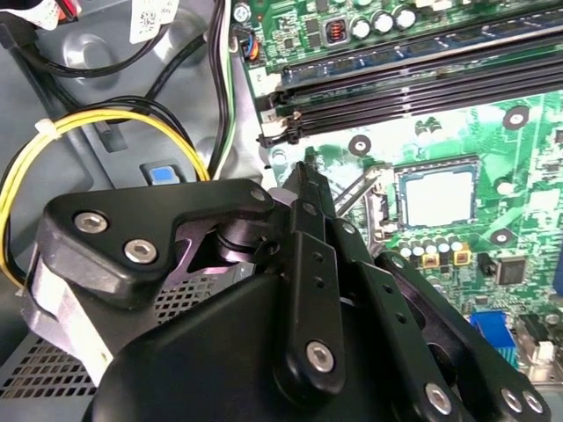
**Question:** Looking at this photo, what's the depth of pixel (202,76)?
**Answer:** approx. 18.2 cm

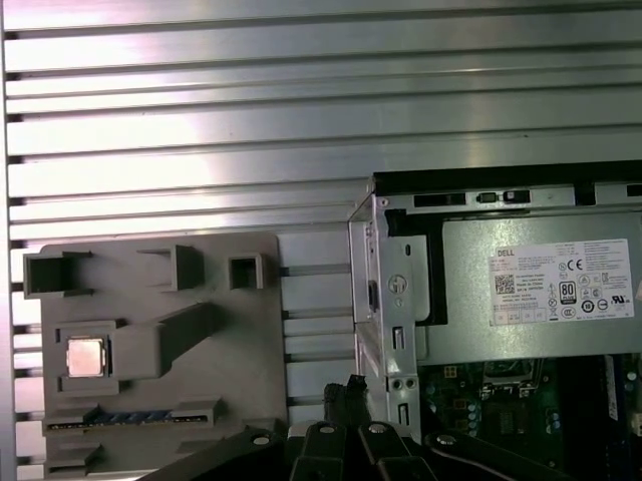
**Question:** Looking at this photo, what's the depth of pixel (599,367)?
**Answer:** approx. 33.9 cm

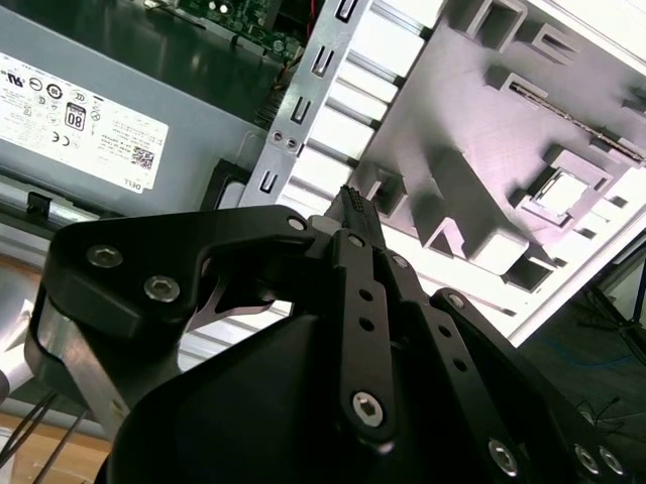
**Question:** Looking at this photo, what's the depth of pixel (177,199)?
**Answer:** approx. 21.1 cm

